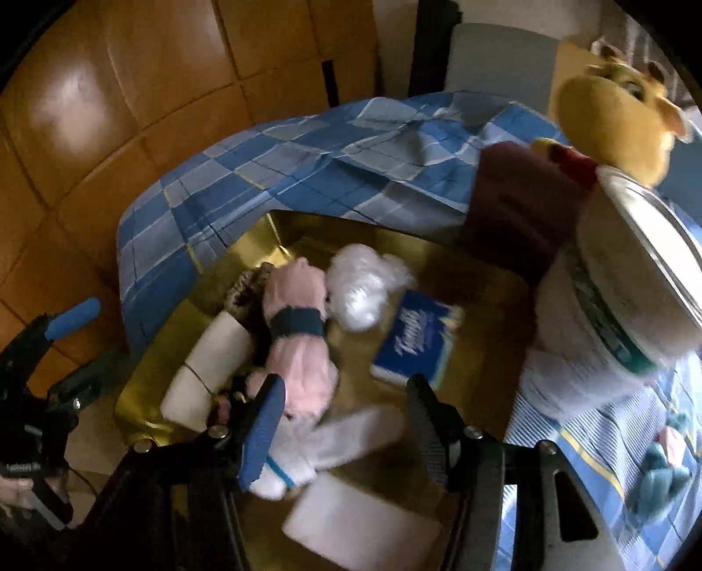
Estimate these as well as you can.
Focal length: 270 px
(1) Quick one: point (309, 431) or point (412, 135), which is farther out from the camera? Use a full sentence.
Solution: Of the pair point (412, 135) and point (309, 431), the one farther out is point (412, 135).
(2) Quick one: point (145, 306) or point (472, 189), which is farther out from the camera? Use a full sentence.
Solution: Of the pair point (472, 189) and point (145, 306), the one farther out is point (145, 306).
(3) Quick one: point (458, 374) or point (405, 483), which is farther out from the camera? Use a full sentence.
Solution: Of the pair point (405, 483) and point (458, 374), the one farther out is point (458, 374).
(4) In the actual world, point (145, 306) is how far from point (405, 483) in inches? Use a full sentence.
Solution: Taking depth into account, point (145, 306) and point (405, 483) are 14.7 in apart.
